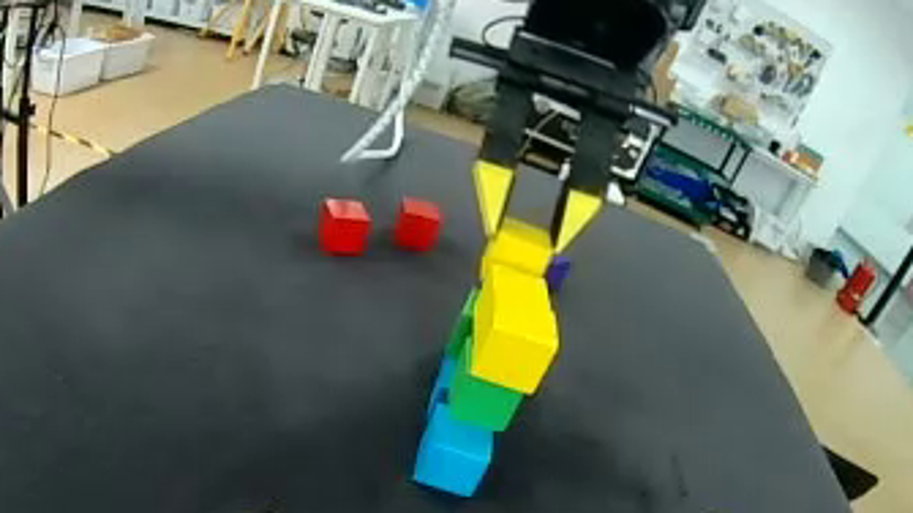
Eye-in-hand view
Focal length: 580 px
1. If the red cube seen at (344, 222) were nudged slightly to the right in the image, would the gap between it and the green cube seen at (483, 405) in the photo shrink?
yes
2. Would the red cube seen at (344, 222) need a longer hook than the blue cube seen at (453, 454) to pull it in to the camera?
yes
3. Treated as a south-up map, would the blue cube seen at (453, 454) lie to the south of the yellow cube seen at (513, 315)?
no
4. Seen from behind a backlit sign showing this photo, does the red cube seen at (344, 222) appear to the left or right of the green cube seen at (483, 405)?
right
